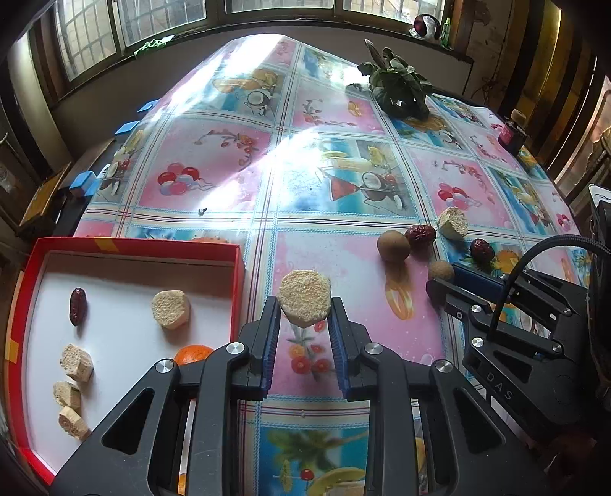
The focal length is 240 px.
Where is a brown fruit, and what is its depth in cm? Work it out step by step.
Location: (393, 245)
Edges: (390, 230), (396, 262)
Size in the image = sqrt((396 - 390)**2 + (262 - 230)**2) = 33 px
Real size ~ 2.4 cm
Distance = focal length * real size / size in the image = 240 * 2.4 / 33 = 17.5 cm
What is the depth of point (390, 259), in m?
0.168
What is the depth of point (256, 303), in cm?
15.8
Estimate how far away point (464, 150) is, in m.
0.278
